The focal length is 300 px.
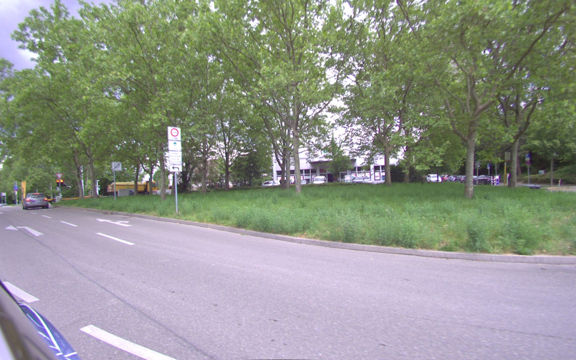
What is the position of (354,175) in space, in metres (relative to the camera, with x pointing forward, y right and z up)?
(58.67, 13.85, 0.58)

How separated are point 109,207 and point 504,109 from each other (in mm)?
27041

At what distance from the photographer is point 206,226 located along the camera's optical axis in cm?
1027

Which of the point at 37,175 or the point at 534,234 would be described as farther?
the point at 37,175

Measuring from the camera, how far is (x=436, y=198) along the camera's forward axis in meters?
14.4

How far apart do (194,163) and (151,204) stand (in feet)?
39.6

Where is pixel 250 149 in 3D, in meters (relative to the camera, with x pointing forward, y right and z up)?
(46.07, -5.02, 4.34)

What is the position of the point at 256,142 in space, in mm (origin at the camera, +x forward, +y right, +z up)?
(47279, -4267, 5582)

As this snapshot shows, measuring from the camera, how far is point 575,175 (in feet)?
113

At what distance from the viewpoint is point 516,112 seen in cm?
2118

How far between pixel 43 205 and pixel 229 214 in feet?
93.1

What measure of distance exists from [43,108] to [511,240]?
30.1 m

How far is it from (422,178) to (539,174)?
17.3m

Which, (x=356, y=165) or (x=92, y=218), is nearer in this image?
(x=92, y=218)

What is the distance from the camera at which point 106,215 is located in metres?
17.1

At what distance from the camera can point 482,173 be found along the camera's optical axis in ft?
204

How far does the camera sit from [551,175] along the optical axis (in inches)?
1476

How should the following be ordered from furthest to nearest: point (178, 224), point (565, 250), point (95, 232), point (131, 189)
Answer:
point (131, 189)
point (178, 224)
point (95, 232)
point (565, 250)

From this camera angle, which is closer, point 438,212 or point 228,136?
point 438,212

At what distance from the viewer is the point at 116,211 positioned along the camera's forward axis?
1773cm

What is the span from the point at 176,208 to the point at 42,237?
19.6ft

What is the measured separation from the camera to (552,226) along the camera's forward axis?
655cm

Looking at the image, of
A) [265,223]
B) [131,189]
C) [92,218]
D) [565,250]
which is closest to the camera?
[565,250]
